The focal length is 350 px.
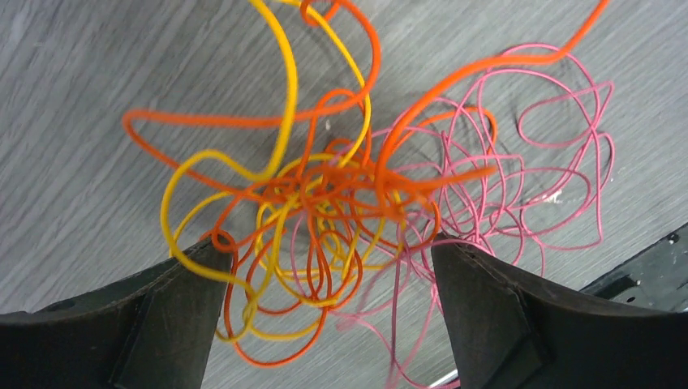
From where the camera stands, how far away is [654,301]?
0.253m

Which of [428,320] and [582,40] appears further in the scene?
[428,320]

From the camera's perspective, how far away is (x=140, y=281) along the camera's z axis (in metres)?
0.089

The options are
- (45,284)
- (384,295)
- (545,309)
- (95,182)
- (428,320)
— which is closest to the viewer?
(545,309)

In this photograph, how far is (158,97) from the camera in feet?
0.393

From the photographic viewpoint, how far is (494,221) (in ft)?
0.610

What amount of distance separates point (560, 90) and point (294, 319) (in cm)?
17.6

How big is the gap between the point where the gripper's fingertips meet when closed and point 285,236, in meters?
0.028

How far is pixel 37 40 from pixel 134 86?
0.088ft

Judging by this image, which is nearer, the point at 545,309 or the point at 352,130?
the point at 545,309

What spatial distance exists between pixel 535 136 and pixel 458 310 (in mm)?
92

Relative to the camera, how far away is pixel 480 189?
17.2 centimetres

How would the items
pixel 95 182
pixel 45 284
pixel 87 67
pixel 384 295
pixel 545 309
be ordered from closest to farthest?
pixel 545 309, pixel 87 67, pixel 95 182, pixel 45 284, pixel 384 295

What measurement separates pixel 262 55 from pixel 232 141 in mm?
34

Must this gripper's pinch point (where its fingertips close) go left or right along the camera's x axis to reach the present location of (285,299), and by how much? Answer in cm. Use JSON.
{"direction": "left", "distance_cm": 2.9}

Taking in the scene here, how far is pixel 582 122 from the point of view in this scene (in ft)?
0.524

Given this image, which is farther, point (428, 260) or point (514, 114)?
point (428, 260)

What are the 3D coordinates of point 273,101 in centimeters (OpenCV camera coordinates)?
(-2.6, -3.4, 12.8)

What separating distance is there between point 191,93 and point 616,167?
20.4 centimetres

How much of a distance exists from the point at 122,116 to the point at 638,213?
10.53 inches

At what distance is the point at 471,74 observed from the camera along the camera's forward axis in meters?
0.136

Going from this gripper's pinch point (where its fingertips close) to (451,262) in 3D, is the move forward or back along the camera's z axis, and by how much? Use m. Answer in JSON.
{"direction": "back", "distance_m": 0.025}

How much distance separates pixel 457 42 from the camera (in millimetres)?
128

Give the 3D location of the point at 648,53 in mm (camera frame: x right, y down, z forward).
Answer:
(128, -60, 146)

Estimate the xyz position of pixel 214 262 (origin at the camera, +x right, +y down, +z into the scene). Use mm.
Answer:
(-46, 24, 125)

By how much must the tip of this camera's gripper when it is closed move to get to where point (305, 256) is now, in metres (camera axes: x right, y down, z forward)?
(-0.016, 0.012, 0.025)

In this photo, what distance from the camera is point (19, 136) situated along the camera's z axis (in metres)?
0.119
